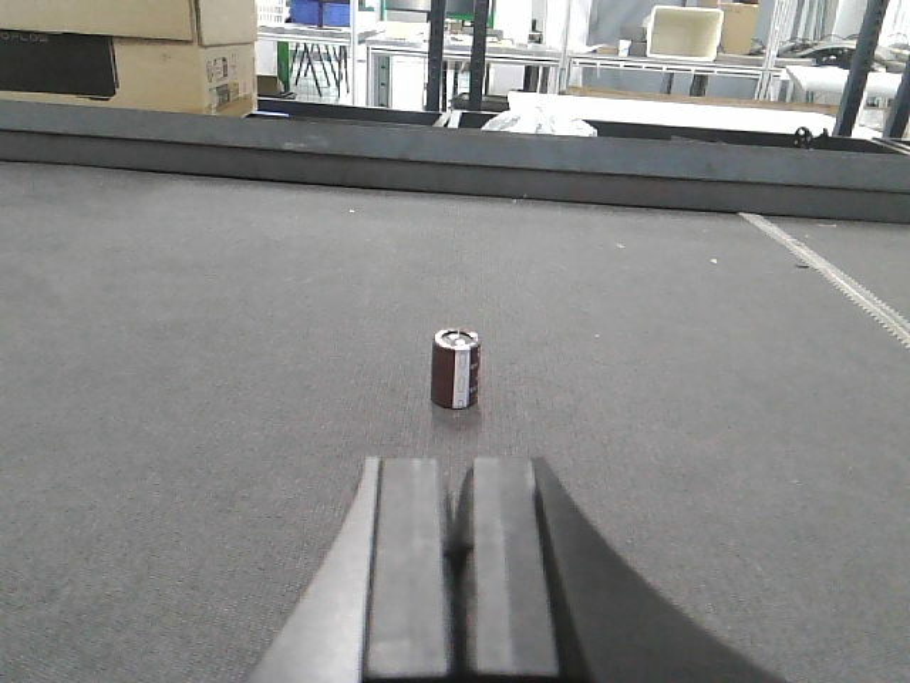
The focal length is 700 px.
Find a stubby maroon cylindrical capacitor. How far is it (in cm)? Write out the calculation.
Position in the image: (457, 347)
Edge pixels: (453, 407), (457, 329)
Span in pixels = sqrt((457 - 453)**2 + (407 - 329)**2) = 78 px
Actual span ~ 4.9 cm
Distance from the camera = focal length * actual span / span in pixels = 700 * 4.9 / 78 = 44.0 cm
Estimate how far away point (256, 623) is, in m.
0.284
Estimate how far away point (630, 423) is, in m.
0.433
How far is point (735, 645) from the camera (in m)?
0.300
